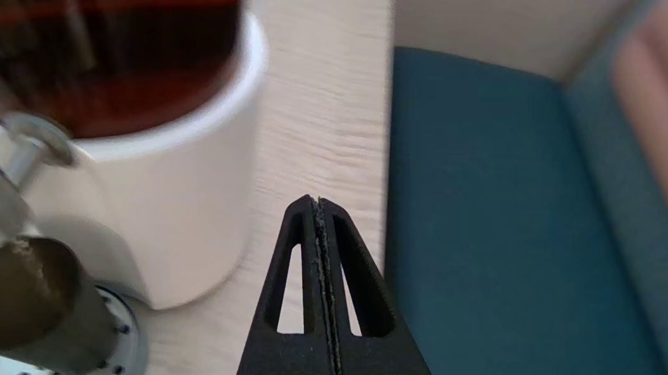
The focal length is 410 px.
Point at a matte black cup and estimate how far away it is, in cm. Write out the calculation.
Pixel: (35, 319)
Edge pixels: (23, 361), (57, 241)
Size in the image = √((57 − 23)² + (361 − 241)²) = 125 px
Real size ≈ 7.6 cm
Distance = focal length × real size ÷ size in the image = 410 × 7.6 ÷ 125 = 24.9 cm
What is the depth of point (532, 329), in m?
0.73
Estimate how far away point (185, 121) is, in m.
0.23
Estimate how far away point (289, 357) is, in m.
0.08
